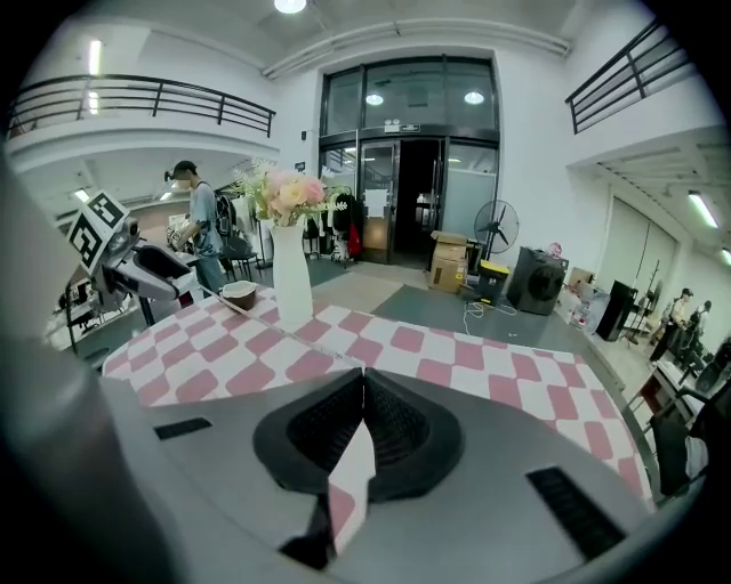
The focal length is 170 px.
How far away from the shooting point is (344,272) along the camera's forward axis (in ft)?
9.883

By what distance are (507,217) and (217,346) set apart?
317.7 cm

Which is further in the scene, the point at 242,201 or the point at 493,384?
the point at 242,201

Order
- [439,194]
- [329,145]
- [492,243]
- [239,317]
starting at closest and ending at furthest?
1. [239,317]
2. [492,243]
3. [439,194]
4. [329,145]

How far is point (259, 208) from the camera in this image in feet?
0.903

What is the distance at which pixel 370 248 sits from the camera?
138.10 inches

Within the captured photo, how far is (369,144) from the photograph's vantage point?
273.9 centimetres

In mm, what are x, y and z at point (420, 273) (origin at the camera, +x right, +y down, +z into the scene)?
(991, -258, 3123)

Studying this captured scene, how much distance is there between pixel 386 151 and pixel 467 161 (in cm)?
145.1

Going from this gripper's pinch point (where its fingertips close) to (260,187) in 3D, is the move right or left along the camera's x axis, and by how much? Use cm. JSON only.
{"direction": "left", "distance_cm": 18.2}

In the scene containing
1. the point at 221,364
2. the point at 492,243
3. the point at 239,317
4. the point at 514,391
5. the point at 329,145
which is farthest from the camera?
the point at 329,145

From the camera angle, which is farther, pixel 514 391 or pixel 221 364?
pixel 221 364

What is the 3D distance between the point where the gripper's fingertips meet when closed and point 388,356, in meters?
0.240

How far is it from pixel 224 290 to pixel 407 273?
115.08 inches

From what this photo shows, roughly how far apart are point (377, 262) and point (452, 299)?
1.786 metres

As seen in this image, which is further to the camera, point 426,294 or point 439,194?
point 439,194

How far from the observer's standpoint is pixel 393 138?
2540 mm

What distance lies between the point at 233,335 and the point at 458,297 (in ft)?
8.281

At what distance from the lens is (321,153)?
3140 millimetres

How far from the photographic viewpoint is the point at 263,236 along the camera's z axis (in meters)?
3.384

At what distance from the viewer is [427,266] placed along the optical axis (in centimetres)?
314.2

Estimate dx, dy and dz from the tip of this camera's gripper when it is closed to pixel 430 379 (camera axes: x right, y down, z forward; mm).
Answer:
(117, 110, 167)

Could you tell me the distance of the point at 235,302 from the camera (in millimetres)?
409

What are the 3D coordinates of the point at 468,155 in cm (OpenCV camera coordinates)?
(173.4, -225.4, 227.9)

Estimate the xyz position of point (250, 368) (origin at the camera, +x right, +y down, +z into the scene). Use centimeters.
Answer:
(-21.7, 15.2, 26.7)

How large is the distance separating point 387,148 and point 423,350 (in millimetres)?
3542

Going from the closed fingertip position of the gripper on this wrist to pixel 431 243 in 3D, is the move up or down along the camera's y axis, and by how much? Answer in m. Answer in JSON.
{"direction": "up", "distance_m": 0.852}
